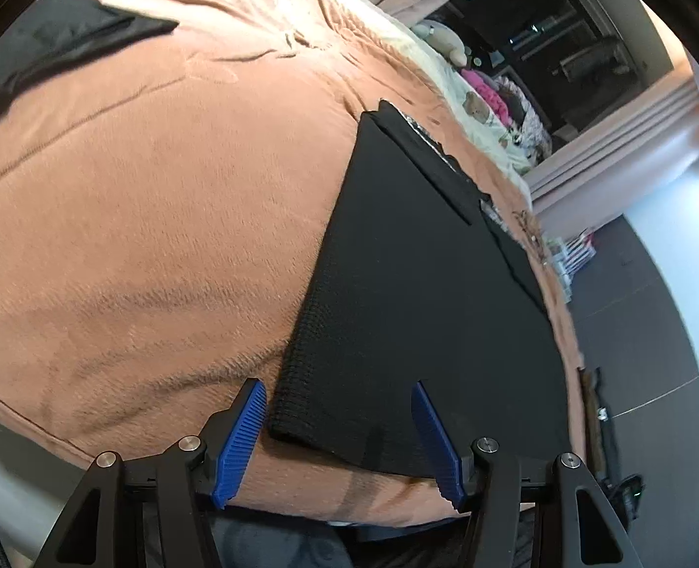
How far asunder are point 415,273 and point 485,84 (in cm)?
175.5

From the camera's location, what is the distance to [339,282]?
0.176m

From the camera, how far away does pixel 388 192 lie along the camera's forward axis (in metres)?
0.292

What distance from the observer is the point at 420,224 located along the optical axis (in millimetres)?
303

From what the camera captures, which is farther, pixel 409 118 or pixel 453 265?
pixel 409 118

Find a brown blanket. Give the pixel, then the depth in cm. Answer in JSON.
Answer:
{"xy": [137, 200], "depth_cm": 11.7}

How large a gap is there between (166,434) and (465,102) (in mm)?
1824

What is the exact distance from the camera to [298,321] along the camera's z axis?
147 millimetres

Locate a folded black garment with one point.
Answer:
(64,38)

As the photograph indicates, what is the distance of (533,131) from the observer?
1.432 meters

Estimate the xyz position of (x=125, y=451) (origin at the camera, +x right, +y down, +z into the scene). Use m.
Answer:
(-0.080, 0.059, 0.074)

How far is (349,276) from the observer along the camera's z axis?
0.185 metres

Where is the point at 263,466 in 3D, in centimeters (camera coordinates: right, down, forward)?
(-3.4, 7.3, 10.2)

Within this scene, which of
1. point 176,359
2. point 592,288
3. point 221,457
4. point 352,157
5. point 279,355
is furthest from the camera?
point 592,288

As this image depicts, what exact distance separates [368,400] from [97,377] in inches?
4.95

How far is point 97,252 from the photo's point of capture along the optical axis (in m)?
0.095

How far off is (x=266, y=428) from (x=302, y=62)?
1.587 ft

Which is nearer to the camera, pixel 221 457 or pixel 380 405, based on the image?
pixel 221 457

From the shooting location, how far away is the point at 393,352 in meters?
0.179
